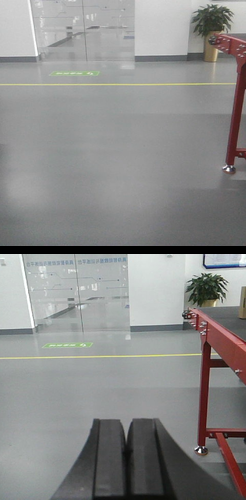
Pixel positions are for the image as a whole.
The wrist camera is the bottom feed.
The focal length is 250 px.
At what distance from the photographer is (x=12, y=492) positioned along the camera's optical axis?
1.304 m

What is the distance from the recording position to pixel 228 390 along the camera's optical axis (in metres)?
2.173

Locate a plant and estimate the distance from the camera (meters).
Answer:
[207,289], 3.956 meters

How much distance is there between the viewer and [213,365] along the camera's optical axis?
4.295 ft

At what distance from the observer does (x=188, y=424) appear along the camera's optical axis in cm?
174.1

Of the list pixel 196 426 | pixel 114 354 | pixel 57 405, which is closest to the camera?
pixel 196 426

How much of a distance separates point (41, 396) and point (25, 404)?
15.4 centimetres

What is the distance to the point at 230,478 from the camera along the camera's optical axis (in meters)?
1.307

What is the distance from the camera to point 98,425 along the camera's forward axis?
110 mm

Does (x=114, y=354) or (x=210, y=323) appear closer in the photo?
(x=210, y=323)

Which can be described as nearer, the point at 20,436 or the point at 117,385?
the point at 20,436

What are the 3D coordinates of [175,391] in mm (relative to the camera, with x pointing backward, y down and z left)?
(-2202, 127, -452)

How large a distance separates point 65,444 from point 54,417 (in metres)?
0.357

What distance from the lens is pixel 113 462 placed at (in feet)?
0.296

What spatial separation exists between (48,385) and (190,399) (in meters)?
1.345

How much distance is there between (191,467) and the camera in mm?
86

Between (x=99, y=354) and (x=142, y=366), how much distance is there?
2.394ft

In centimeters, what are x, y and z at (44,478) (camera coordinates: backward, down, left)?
(-137.2, 53.7, 41.4)
